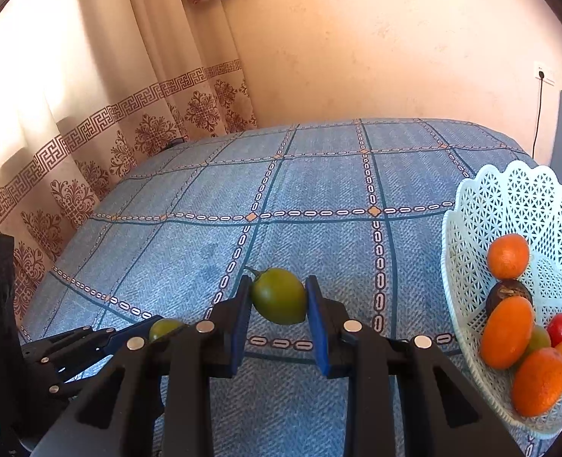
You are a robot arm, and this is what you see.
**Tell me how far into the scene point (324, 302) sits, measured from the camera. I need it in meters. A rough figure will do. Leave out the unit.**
0.09

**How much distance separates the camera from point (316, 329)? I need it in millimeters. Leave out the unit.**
86

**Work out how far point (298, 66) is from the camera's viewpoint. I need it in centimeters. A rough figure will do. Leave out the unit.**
82

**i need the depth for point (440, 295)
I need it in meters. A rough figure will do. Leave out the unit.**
0.13

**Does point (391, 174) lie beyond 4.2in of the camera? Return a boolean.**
true

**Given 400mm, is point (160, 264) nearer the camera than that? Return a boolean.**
true

